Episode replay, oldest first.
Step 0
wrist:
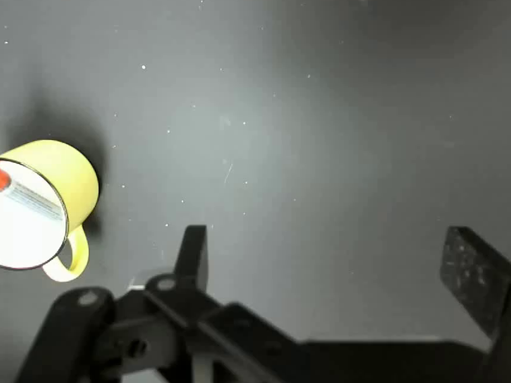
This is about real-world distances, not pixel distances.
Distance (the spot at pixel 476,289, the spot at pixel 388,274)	323 millimeters
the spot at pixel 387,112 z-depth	392 millimeters
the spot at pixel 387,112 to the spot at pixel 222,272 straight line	224 millimeters
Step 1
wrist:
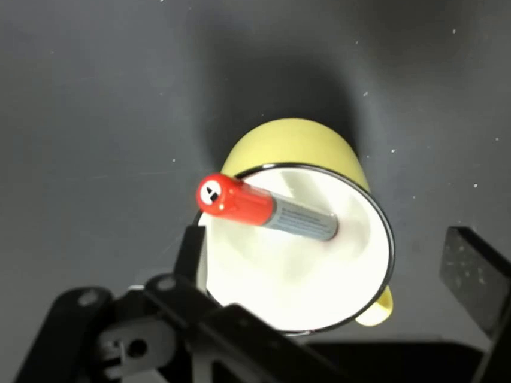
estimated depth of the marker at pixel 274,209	197 millimeters
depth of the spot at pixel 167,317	103 millimeters
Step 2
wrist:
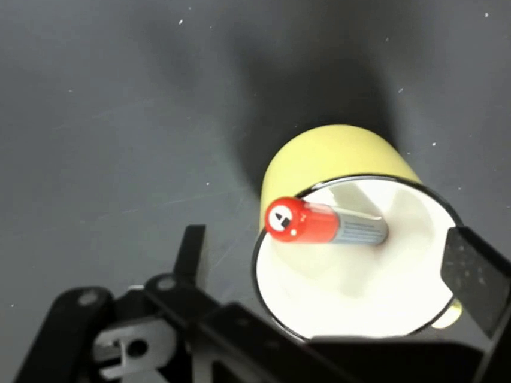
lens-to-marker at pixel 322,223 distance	175 millimeters
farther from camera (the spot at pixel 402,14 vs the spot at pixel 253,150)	the spot at pixel 253,150
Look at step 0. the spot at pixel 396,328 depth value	473 millimeters
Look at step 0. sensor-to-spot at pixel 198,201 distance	426 millimeters
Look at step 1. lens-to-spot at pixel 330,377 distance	74 millimeters
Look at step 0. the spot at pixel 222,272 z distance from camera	453 millimeters
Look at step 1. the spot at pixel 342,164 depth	211 millimeters
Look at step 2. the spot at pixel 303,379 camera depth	74 millimeters
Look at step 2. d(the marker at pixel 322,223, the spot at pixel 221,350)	97 millimeters
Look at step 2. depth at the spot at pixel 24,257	304 millimeters
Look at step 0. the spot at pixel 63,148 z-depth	394 millimeters
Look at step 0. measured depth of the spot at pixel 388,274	449 millimeters
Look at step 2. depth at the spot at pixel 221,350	85 millimeters
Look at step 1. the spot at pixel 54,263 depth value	333 millimeters
